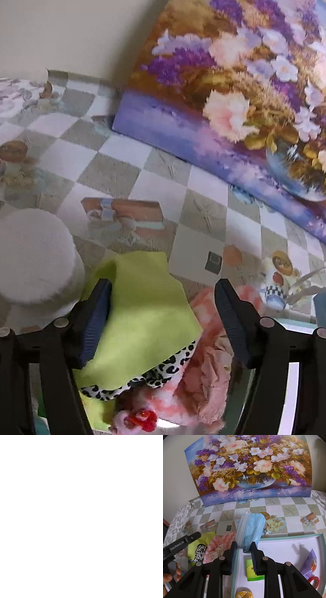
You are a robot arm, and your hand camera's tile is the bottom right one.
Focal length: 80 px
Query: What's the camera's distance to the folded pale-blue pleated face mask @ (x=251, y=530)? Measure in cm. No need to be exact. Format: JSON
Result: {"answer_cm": 12}
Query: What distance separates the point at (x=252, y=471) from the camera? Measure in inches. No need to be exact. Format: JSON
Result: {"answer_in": 11}
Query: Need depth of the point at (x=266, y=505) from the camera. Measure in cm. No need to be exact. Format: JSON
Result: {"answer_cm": 31}
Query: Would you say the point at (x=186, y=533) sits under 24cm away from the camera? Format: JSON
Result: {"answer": false}
